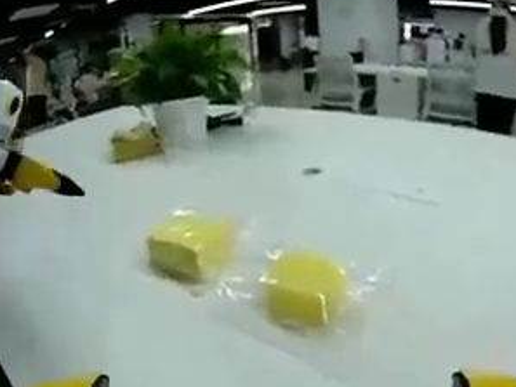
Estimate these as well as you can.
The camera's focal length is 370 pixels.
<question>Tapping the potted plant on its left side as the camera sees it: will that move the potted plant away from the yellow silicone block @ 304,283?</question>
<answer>no</answer>
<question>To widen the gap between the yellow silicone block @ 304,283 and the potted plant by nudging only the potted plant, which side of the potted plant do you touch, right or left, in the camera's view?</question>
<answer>right</answer>
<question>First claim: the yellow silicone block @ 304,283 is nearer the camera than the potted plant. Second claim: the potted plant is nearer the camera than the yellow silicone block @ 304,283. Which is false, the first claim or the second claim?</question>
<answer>the second claim</answer>
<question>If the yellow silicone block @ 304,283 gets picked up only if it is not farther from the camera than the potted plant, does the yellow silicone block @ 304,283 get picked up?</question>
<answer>yes</answer>
